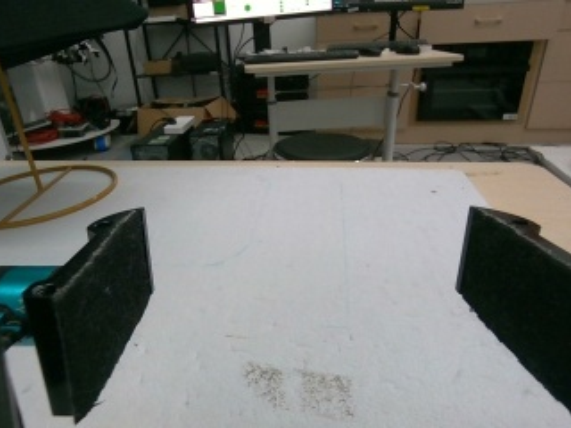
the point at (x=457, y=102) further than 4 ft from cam yes
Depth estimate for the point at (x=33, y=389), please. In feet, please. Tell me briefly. Roughly 0.6 ft from the viewpoint.
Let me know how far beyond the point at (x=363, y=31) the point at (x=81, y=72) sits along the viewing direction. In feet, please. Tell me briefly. My estimate is 2.3 ft.
